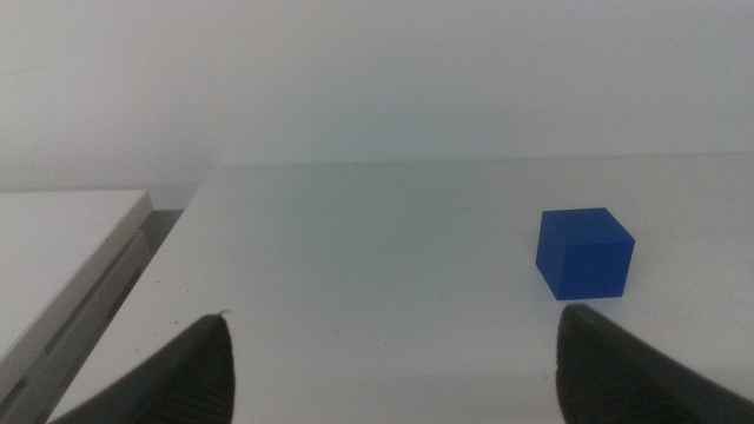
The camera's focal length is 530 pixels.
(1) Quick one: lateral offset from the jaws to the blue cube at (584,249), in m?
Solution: Probably 0.144 metres right.
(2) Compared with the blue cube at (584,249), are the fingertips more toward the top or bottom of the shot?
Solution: The fingertips are closer to the bottom edge than the blue cube at (584,249).
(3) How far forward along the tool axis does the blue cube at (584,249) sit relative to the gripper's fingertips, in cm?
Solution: 24.5 centimetres or so.
